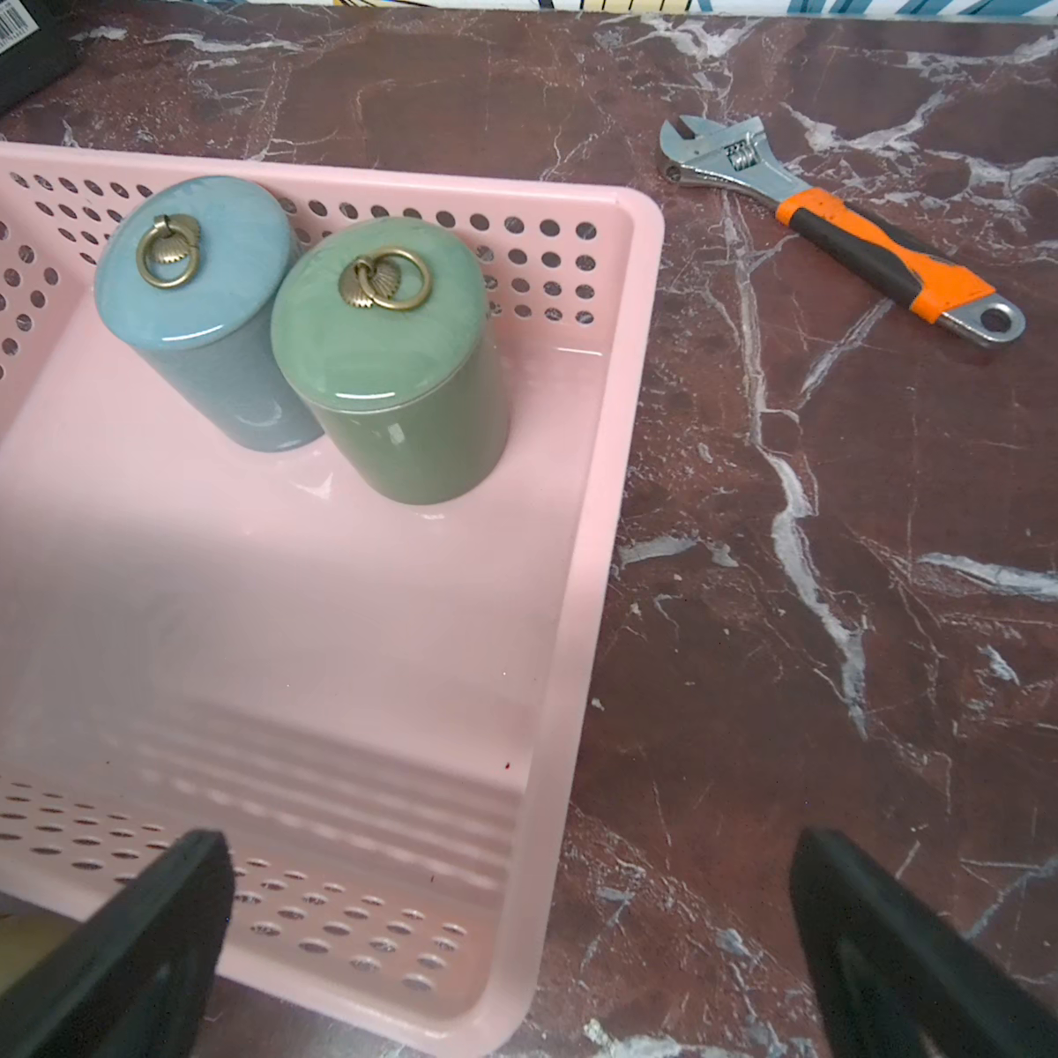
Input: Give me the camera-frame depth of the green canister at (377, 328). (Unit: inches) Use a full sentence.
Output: The camera is separated from the green canister at (377, 328) by 7.9 in.
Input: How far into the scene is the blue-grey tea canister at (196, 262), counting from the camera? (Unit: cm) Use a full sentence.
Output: The range from the camera to the blue-grey tea canister at (196, 262) is 21.7 cm.
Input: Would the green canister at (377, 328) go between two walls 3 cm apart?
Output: no
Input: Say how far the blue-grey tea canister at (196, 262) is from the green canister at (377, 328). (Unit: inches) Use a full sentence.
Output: The real-world distance between the blue-grey tea canister at (196, 262) and the green canister at (377, 328) is approximately 3.0 in.
